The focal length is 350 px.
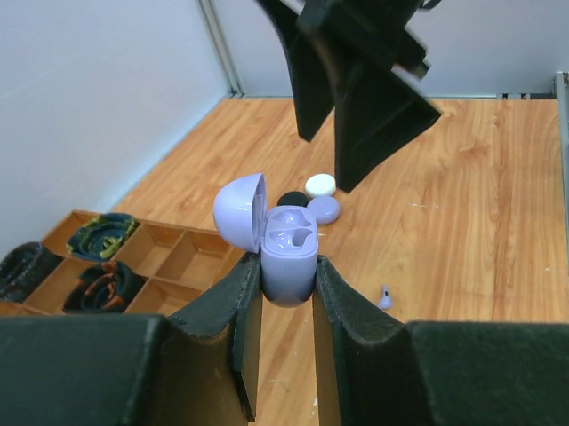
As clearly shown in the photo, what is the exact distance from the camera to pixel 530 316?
1.139ft

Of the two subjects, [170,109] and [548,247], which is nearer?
[548,247]

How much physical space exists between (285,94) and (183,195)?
44.4 cm

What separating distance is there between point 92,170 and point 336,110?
596 mm

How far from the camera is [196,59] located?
830 millimetres

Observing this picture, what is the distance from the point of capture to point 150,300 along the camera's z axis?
442 millimetres

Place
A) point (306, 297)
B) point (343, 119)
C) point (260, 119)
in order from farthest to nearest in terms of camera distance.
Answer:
point (260, 119) → point (343, 119) → point (306, 297)

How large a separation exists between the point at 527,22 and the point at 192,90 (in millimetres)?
694

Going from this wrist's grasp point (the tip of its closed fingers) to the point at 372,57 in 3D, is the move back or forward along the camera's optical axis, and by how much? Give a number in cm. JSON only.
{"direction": "forward", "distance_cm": 2.4}

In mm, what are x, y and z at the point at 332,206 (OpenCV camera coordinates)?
(60, -14, 499)

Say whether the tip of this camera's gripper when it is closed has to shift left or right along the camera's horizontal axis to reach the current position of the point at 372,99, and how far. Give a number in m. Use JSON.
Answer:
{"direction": "right", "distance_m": 0.048}

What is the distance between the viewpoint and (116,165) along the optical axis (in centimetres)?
68.5

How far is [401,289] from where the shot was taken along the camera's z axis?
402mm

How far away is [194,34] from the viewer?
0.812 meters

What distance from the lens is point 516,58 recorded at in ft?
2.115

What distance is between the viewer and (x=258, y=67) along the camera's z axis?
896 millimetres

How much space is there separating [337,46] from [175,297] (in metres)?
0.389

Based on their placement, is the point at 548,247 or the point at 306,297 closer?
the point at 306,297

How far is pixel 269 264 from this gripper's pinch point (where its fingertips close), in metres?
0.033

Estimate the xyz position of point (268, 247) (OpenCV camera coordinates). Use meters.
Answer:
(-0.007, 0.011, 0.119)

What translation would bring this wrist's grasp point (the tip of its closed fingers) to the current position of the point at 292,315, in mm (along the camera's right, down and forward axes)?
(3, 100, 263)

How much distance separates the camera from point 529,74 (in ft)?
2.152

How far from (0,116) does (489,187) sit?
2.349ft

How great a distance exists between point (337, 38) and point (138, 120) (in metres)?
0.655

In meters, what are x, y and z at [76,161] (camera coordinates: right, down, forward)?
(-0.383, -0.097, 0.615)

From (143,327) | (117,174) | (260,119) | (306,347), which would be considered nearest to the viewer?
(143,327)
